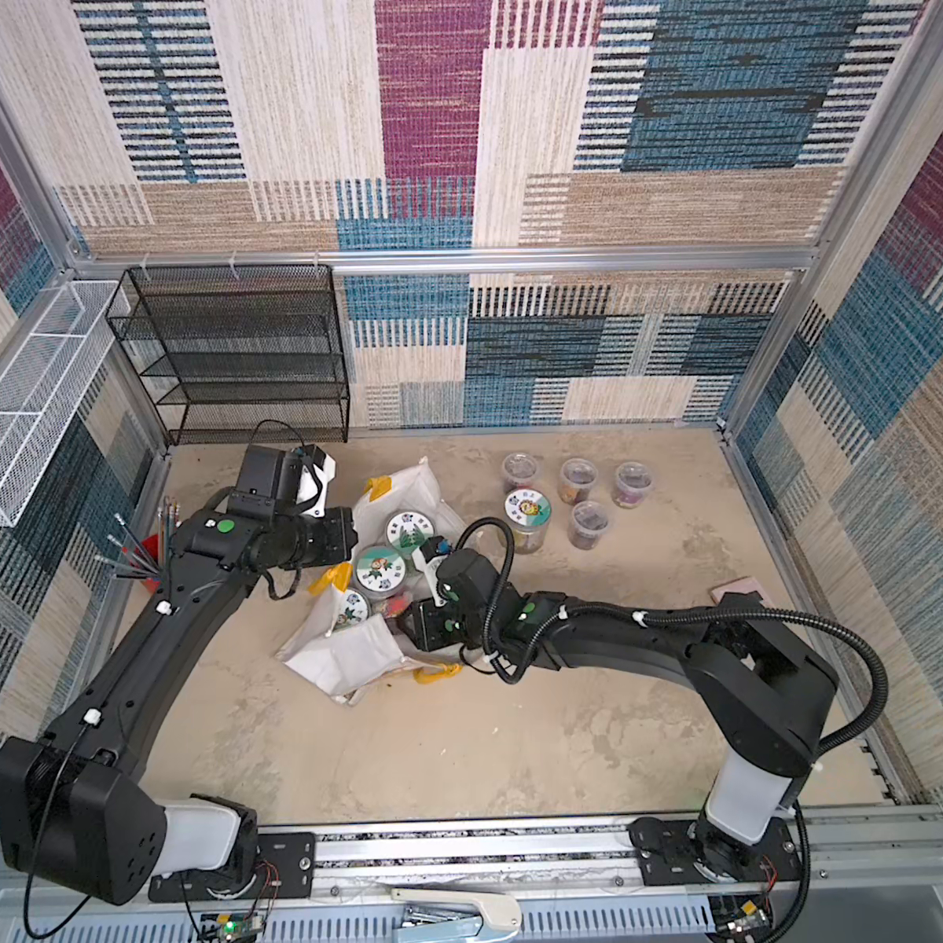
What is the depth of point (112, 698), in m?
0.435
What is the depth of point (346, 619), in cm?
87.1
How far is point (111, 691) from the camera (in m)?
0.437
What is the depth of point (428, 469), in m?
0.848
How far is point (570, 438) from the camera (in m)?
1.229
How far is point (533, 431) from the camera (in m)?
1.276
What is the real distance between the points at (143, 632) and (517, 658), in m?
0.385
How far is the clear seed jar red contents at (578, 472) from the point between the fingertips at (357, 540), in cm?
47.8
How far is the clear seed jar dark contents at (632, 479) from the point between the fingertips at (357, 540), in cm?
54.8
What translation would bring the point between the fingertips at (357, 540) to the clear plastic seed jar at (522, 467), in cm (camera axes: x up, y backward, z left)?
10.9, -30.0, -27.1
